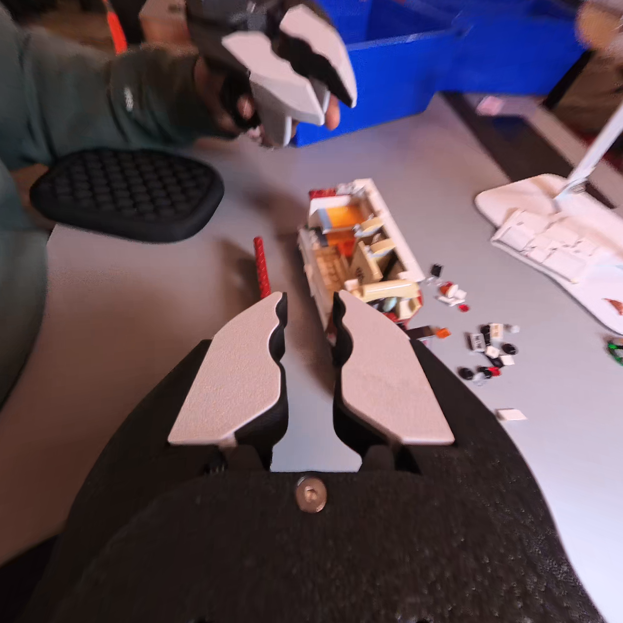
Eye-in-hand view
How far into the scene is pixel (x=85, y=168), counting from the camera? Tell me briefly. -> In camera coordinates, pixel (x=85, y=168) has a depth of 28.3 cm.
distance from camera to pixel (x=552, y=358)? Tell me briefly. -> Looking through the camera, pixel (x=552, y=358) is about 23.5 cm away.
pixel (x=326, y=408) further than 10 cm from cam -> yes
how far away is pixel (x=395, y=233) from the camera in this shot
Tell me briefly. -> From the viewpoint of this photo, pixel (x=395, y=233) is 20.3 cm away.
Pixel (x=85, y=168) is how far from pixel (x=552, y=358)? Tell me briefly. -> A straight line from pixel (x=552, y=358) to pixel (x=85, y=168) would be 50.5 cm long.
